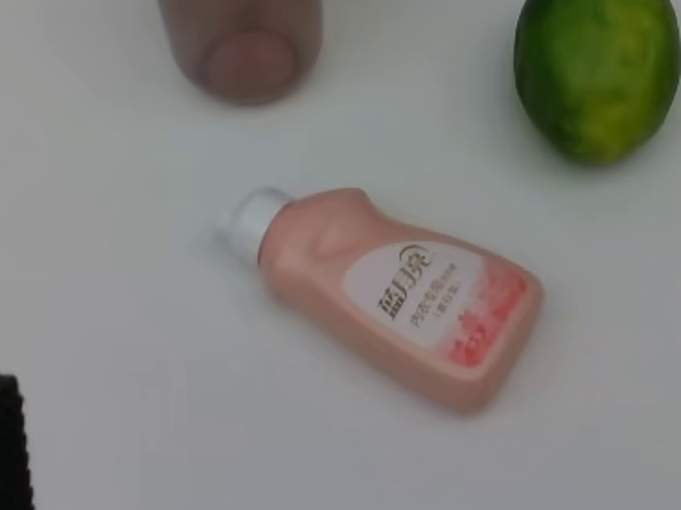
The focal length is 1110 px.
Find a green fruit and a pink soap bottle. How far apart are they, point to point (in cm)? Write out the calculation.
Green fruit: at (597, 45), depth ≈ 41.1 cm
Pink soap bottle: at (422, 302), depth ≈ 37.6 cm
Offset in the image plane ≈ 11.1 cm
Depth offset = 41.1 - 37.6 = 3.5 cm
Straight-line distance = √(offset in the image plane² + depth offset²) = √(11.1² + 3.5²) = 11.6 cm
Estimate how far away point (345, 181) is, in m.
0.45
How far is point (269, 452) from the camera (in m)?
0.38
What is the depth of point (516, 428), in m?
0.38
